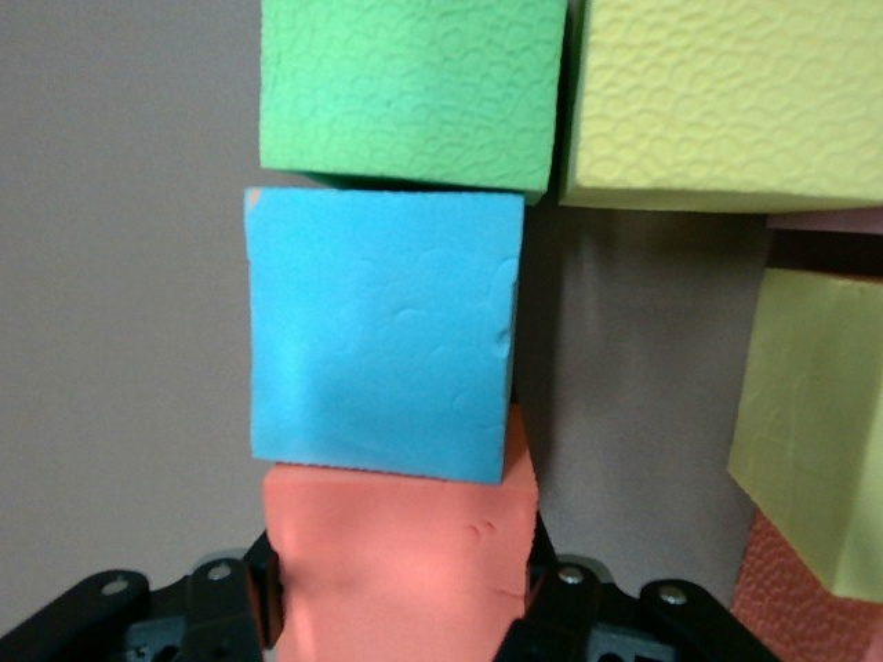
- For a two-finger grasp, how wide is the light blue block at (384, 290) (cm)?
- 5.6 centimetres wide.
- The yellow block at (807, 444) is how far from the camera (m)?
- Estimated at 0.122 metres.
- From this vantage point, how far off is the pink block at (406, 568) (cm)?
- It's roughly 12.4 centimetres from the lens.
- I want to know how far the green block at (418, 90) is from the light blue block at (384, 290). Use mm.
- The distance is about 40 millimetres.
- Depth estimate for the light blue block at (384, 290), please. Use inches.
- Roughly 4.5 inches from the viewpoint.
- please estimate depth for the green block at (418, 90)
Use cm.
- 10.2 centimetres or so.
